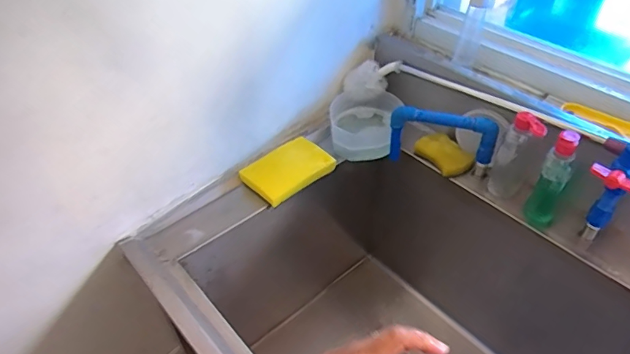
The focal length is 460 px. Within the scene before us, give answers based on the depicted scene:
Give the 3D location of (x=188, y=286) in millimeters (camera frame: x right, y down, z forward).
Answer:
(-181, 158, 661)

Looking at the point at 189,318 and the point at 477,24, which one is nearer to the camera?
the point at 189,318

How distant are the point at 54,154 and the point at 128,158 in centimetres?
10.3

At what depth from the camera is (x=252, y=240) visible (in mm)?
808

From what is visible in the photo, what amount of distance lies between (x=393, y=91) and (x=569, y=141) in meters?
0.388

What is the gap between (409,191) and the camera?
1078mm

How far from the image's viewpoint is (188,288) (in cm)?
65.9

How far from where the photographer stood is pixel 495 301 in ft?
4.136

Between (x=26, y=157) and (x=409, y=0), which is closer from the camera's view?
(x=26, y=157)

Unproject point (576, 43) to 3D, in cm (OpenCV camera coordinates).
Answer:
(53.8, -27.4, 93.8)

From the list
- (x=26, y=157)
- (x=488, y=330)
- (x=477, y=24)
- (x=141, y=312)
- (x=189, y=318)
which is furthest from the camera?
(x=488, y=330)

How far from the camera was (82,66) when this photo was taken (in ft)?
1.770

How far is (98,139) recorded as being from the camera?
612 millimetres

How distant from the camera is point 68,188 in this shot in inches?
24.26

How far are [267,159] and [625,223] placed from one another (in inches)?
23.95

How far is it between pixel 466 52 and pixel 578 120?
0.233 meters

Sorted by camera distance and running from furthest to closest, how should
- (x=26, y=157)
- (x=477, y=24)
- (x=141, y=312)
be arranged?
(x=141, y=312)
(x=477, y=24)
(x=26, y=157)

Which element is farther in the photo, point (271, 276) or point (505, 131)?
point (271, 276)

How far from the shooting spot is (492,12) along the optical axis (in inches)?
42.07

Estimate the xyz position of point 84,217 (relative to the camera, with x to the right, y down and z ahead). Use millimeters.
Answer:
(-321, 58, 651)

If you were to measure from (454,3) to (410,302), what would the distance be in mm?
672

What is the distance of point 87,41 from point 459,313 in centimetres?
116.5

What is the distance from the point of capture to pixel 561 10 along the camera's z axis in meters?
1.082
